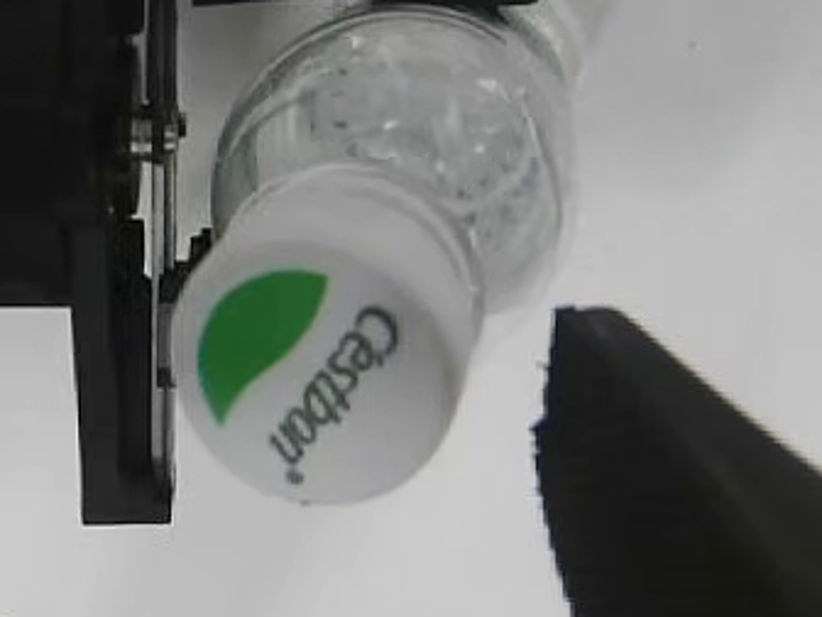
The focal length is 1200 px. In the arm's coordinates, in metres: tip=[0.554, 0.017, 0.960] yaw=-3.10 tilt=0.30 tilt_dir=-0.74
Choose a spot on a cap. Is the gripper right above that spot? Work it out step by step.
Cap: at (321, 356)
Spot straight below the gripper: (279, 374)
Offset right in the picture ≈ 0.004 m
Offset up in the picture ≈ 0.002 m
Picture right, in the arm's axes = (cos(yaw), sin(yaw)) = (cos(-3.10), sin(-3.10)) = (-0.999, -0.042)
Picture up, in the arm's axes = (-sin(yaw), cos(yaw)) = (0.042, -0.999)
Move = offset right × picture right + offset up × picture up = 0.004 × (-0.999, -0.042) + 0.002 × (0.042, -0.999) = (-0.004, -0.002) m
Goal = tip + move = (0.554, 0.017) + (-0.004, -0.002) = (0.550, 0.015) m
Distance to move = √((-0.004)² + (-0.002)²) = 0.004 m
Lined up (within 0.02 m)? 0.004 < 0.02, so yes
